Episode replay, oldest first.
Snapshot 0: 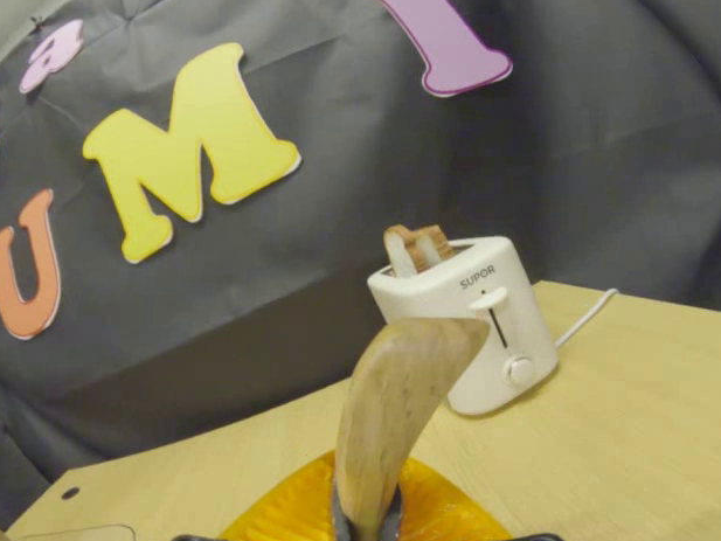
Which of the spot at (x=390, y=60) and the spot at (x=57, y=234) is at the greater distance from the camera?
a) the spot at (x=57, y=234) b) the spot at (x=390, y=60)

a

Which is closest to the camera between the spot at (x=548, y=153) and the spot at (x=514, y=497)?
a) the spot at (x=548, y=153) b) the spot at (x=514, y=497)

b

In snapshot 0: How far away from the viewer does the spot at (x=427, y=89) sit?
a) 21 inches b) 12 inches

a

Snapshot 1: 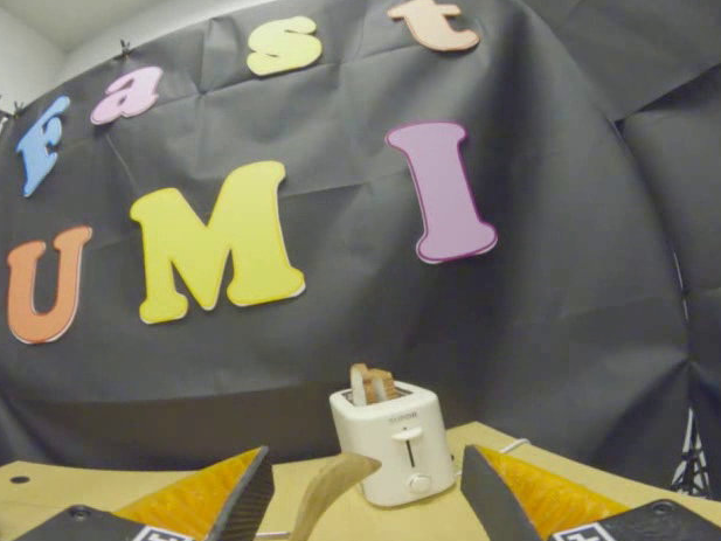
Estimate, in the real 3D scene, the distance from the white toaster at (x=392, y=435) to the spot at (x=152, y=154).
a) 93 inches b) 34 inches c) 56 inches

b

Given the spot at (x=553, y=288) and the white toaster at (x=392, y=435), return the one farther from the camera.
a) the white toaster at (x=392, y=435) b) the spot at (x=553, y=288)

b

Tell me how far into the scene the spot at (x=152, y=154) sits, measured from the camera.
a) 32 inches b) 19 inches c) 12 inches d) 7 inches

a

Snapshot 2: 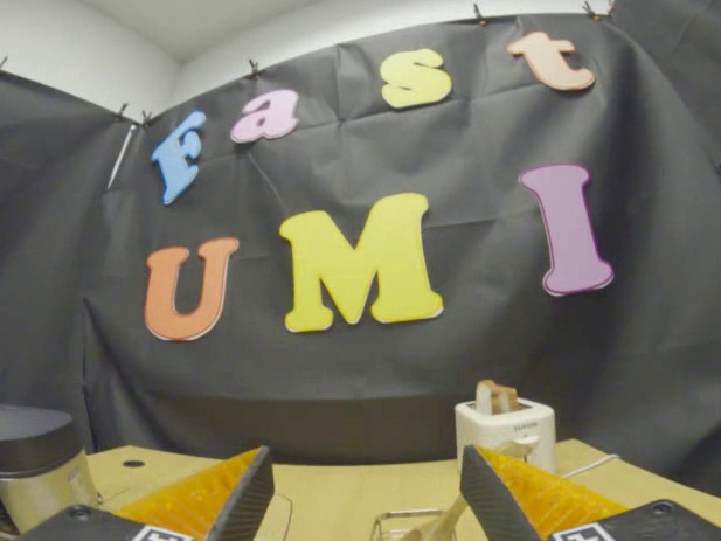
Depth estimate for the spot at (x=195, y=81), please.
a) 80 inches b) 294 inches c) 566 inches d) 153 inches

a

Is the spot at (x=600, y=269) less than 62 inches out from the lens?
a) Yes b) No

a

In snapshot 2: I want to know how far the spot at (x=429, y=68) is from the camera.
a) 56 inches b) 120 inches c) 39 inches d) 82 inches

c

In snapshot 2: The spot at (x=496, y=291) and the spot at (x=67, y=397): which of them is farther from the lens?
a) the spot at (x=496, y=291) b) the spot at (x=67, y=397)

b

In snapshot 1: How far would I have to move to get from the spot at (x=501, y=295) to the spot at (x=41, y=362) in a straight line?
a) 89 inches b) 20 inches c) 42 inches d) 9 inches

c

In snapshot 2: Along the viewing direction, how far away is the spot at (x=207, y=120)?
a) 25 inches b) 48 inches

b

